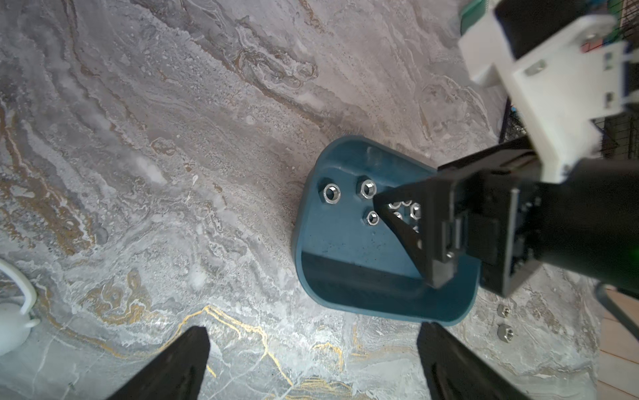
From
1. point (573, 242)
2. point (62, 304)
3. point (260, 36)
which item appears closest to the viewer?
point (573, 242)

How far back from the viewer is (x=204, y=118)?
0.241 meters

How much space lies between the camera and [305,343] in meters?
0.267

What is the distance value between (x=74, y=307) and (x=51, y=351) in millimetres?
36

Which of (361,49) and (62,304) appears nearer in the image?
(62,304)

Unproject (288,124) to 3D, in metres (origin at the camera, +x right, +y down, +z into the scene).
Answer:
(-0.031, -0.091, 0.271)

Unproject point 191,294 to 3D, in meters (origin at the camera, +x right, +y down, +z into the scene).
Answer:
(-0.125, 0.086, 0.229)

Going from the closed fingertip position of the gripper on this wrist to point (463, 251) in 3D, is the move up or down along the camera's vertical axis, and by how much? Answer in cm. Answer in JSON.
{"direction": "up", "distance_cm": 2.7}

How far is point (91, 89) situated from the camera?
8.23 inches

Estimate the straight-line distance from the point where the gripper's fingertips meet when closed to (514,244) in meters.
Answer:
0.107

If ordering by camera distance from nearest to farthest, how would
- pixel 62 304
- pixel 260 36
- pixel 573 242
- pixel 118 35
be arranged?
pixel 573 242 < pixel 62 304 < pixel 118 35 < pixel 260 36

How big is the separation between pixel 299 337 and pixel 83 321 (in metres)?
0.207

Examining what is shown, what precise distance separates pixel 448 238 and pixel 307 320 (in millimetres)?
203

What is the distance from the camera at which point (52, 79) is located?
200 mm

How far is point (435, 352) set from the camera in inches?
3.34

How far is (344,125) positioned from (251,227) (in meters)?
0.171

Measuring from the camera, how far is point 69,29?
0.674 ft

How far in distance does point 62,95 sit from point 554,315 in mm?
799

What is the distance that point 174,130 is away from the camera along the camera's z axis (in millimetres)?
231

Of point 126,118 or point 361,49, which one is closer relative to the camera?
point 126,118

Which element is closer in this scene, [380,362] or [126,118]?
[126,118]

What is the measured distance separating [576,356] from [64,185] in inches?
34.16

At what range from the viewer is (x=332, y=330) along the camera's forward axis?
0.917 ft

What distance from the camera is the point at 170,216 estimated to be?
0.226 meters

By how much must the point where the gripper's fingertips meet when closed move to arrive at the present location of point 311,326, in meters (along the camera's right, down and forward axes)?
(-0.003, 0.087, 0.175)

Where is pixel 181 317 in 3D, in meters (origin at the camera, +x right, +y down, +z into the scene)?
(-0.133, 0.106, 0.225)

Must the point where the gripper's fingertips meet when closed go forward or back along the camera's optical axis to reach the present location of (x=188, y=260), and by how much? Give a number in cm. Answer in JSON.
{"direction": "forward", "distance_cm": 13.4}
